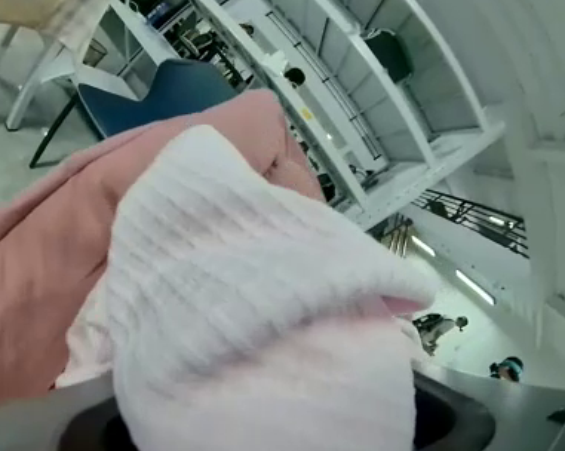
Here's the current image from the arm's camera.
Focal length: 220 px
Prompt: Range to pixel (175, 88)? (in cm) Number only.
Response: 82.6

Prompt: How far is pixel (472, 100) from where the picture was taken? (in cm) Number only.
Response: 89.3

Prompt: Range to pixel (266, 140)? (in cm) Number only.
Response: 35.6

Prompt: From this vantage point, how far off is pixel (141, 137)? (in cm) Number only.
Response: 21.4

